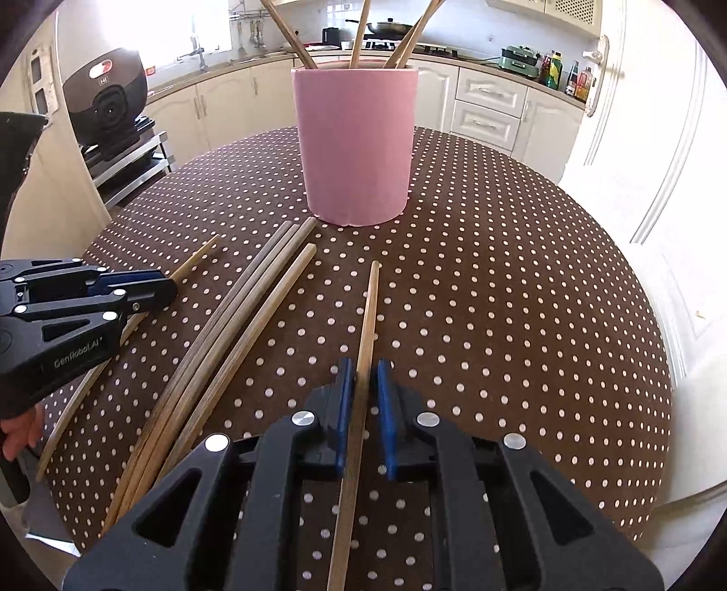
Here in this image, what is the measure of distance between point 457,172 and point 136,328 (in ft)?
0.982

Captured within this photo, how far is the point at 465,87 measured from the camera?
3.791 ft

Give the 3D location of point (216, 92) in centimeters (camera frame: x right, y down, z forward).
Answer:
(-82.1, -114.5, 110.2)

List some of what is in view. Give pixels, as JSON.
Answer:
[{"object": "white door", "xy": [636, 137]}, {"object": "dark appliance", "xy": [107, 105]}]

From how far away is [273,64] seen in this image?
1.302 m

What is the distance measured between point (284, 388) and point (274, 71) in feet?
6.699

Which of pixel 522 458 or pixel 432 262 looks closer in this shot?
pixel 522 458

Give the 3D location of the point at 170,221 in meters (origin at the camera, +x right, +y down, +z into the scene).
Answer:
(-0.171, -0.067, 0.200)

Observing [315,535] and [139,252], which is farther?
[139,252]

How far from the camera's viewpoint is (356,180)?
0.535ft

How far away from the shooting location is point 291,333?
13.6 centimetres

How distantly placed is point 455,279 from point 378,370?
78mm

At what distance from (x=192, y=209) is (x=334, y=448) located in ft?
0.767

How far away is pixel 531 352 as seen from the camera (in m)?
0.128

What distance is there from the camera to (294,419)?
0.076m

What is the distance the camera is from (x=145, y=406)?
104 mm

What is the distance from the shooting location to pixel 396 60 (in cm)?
13.8

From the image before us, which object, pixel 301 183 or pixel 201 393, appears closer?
pixel 201 393
